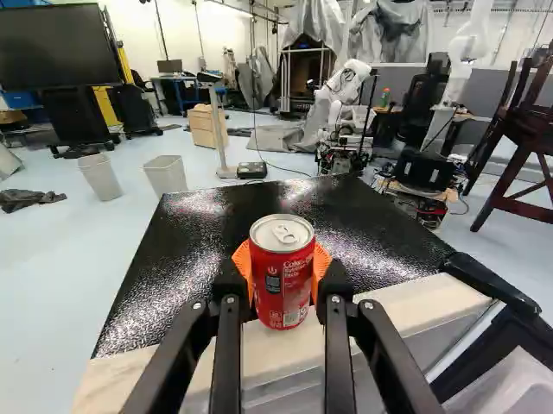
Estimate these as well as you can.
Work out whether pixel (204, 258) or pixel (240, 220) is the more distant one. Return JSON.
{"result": "pixel (240, 220)"}
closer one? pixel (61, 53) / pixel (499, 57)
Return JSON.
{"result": "pixel (61, 53)"}
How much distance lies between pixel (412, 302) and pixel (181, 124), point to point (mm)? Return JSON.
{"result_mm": 5969}
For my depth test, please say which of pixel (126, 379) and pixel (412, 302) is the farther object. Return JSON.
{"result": "pixel (412, 302)"}
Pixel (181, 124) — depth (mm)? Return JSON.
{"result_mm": 5040}
